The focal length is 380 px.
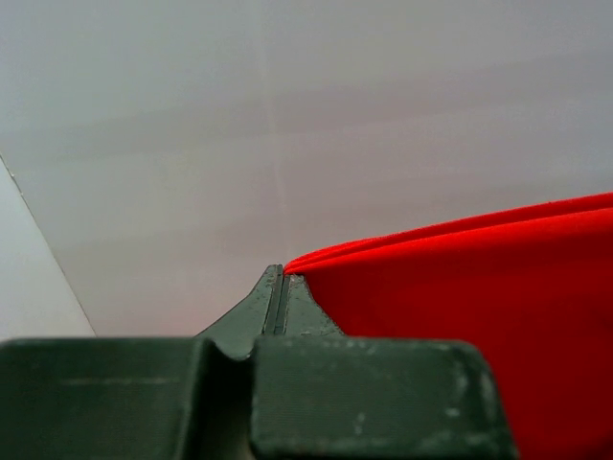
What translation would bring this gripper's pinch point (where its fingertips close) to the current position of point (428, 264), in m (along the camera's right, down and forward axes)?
(0.056, -0.005, -0.001)

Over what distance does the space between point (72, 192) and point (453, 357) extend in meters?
0.628

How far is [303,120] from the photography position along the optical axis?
0.520 metres

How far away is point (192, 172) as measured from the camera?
0.547m

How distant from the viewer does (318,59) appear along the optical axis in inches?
19.01

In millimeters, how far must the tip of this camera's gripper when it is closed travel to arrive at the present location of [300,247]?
471

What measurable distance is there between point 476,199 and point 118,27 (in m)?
0.556

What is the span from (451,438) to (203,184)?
557 mm

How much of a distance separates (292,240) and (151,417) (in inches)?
22.88

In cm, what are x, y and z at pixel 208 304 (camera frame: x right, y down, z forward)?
(-16.2, 12.5, 66.8)

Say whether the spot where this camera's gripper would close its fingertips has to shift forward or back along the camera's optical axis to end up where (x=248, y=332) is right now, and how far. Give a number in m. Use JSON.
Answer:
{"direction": "back", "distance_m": 0.065}

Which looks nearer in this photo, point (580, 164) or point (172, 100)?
point (172, 100)

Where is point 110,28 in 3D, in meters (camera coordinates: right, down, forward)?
(-0.229, -0.250, 0.452)

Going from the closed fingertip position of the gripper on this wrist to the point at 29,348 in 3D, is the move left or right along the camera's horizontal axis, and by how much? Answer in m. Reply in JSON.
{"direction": "left", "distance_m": 0.020}

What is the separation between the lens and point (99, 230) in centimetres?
58.4

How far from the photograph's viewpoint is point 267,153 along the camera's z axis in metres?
0.540

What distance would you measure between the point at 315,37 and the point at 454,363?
1.665ft

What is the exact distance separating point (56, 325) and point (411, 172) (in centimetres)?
59.9

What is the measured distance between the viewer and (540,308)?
6.24 inches

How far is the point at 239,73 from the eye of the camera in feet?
1.593

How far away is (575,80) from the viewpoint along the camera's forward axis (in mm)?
511

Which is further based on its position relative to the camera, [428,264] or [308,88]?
[308,88]

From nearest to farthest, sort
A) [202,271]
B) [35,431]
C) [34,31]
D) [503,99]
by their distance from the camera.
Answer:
[35,431] < [34,31] < [503,99] < [202,271]

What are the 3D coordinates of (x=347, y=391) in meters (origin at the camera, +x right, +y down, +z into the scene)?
(0.004, 0.013, 0.032)

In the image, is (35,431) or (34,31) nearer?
(35,431)

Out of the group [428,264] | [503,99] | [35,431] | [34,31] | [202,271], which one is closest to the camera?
[35,431]

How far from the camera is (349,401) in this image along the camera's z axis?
0.032m
